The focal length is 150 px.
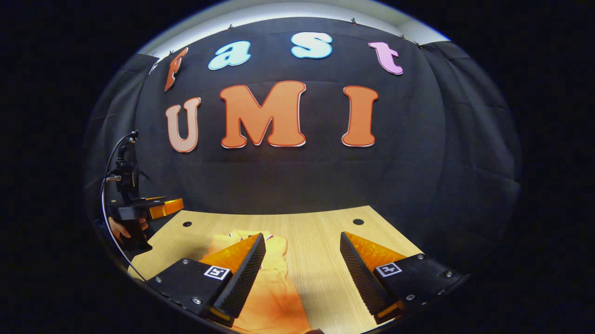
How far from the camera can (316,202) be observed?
0.683 meters

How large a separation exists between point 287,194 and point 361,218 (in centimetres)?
35.8

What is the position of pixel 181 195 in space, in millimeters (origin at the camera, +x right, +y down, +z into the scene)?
(-635, 148, 620)

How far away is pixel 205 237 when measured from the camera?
455 millimetres

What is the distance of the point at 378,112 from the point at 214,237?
0.888 metres

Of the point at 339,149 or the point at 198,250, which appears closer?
the point at 198,250

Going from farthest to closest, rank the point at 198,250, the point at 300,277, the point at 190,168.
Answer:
the point at 190,168 → the point at 198,250 → the point at 300,277

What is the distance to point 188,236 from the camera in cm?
43.7

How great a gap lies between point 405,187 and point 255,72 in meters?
0.928

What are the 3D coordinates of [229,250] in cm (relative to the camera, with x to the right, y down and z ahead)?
(-6.0, 7.8, 10.4)

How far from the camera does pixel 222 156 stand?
57.5 centimetres

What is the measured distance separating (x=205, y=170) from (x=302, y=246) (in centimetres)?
54.4

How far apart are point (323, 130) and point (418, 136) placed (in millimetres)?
522

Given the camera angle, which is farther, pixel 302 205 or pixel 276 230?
pixel 302 205

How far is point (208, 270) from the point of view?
0.201 feet

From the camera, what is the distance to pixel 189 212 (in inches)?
25.11

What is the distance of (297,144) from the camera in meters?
0.575

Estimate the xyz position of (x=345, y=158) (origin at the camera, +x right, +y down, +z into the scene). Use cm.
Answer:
(20.1, -6.3, 61.1)

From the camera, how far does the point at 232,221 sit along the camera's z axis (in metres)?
0.601

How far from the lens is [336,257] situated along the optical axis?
0.383 meters

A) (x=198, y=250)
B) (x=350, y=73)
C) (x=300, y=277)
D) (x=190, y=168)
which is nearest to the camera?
(x=300, y=277)

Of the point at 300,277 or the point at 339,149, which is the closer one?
the point at 300,277

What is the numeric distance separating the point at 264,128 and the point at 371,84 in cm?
52.1
